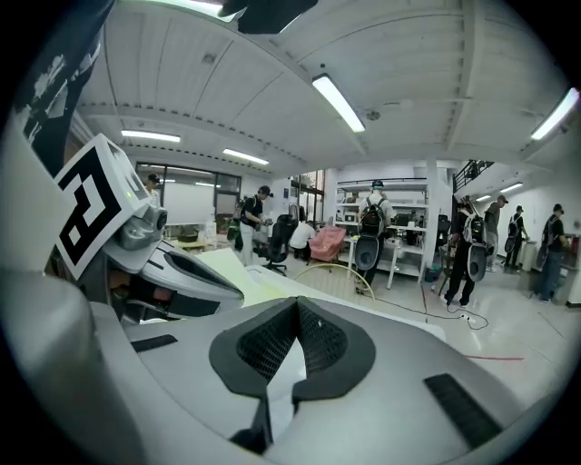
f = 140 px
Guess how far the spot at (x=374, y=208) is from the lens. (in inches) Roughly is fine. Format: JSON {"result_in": 59}
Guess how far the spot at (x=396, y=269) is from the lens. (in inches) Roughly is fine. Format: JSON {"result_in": 88}
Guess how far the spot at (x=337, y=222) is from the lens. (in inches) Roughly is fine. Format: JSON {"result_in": 117}
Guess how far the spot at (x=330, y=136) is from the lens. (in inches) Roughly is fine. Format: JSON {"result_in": 99}
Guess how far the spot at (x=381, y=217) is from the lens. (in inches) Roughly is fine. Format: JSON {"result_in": 58}
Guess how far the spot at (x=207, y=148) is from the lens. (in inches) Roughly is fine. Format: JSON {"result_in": 116}
